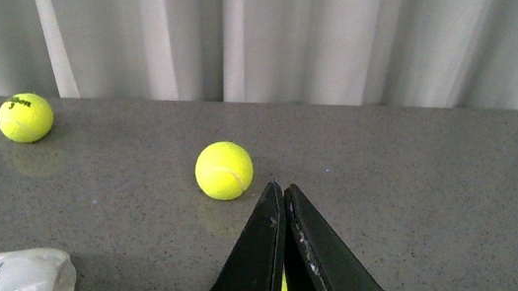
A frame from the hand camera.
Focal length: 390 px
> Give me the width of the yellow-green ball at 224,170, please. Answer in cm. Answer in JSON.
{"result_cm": 6.6}
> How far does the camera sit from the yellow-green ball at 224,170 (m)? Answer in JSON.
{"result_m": 0.435}
